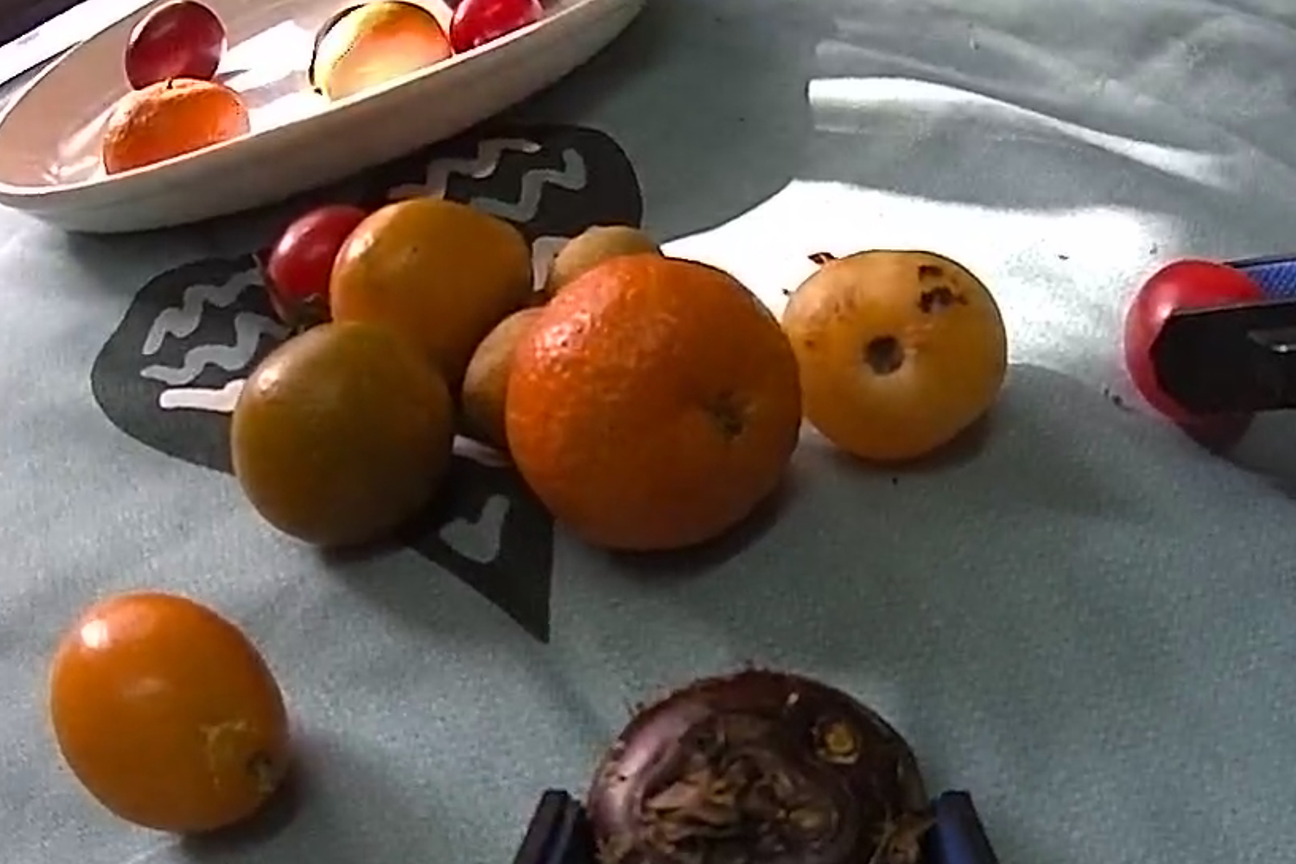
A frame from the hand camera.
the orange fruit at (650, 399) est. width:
4.3 centimeters
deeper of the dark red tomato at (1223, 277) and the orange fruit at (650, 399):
The dark red tomato
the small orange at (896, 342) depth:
15.2 centimeters
